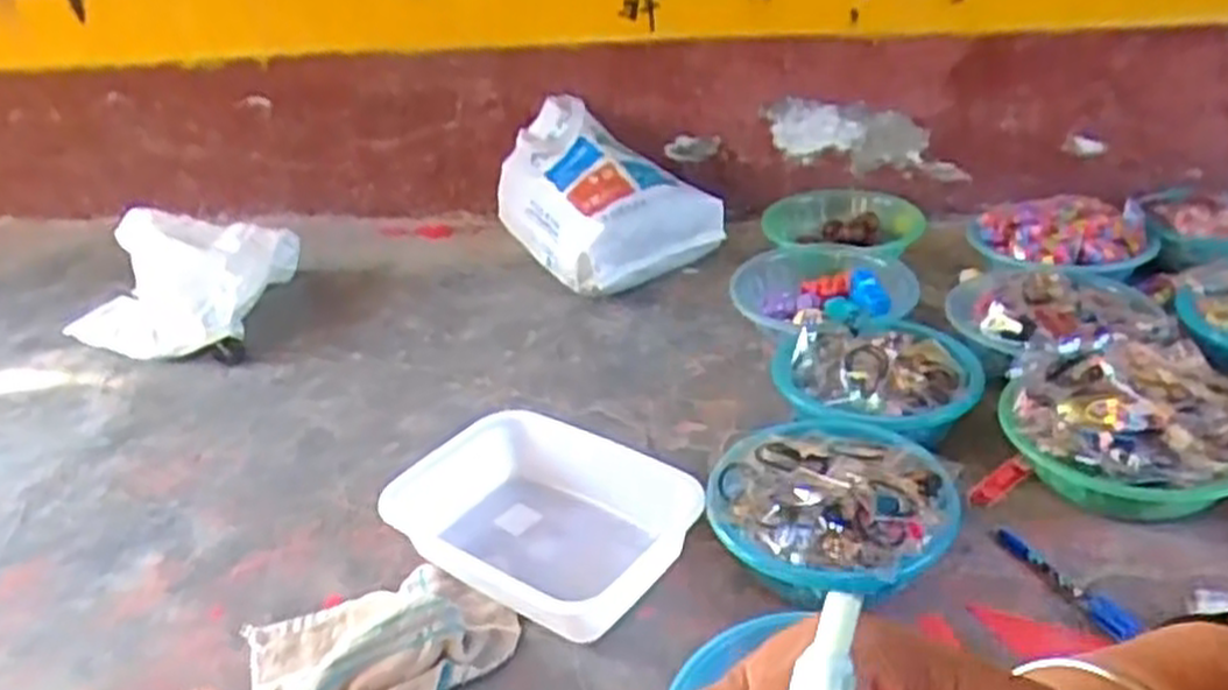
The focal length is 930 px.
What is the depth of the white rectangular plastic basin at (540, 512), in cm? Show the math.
Opposite edges: (430, 451), (661, 578)
Physical span ≈ 26.5 cm
Apparent span = √((661 - 430)² + (578 - 451)²) = 264 px
Distance = focal length × physical span / apparent span = 930 × 26.5 / 264 = 93.4 cm
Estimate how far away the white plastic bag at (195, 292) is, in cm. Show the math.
Opposite edges: (63, 332), (298, 237)
Physical span ≈ 40.3 cm
Apparent span = √((298 - 63)² + (332 - 237)²) = 253 px
Distance = focal length × physical span / apparent span = 930 × 40.3 / 253 = 148.1 cm
